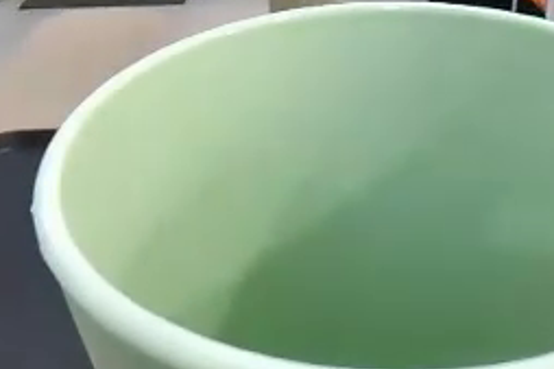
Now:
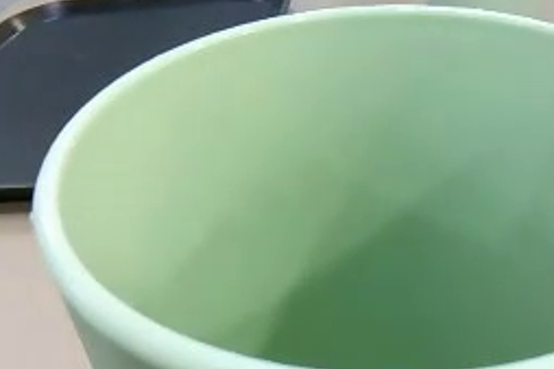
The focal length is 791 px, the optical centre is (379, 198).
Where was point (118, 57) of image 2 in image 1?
hidden
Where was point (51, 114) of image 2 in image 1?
[26, 285]
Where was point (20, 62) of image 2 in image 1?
out of view
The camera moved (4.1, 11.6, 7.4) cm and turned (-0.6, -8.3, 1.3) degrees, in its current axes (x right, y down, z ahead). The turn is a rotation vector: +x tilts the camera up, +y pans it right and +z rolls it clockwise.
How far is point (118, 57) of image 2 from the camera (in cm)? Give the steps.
Match in image 1: hidden, so can't triangulate
Depth by eye: about 56.6 cm
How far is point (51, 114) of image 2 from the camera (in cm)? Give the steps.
Match in image 1: (26, 285)
Lens distortion: too large to triangulate
Depth by eye: about 48.8 cm
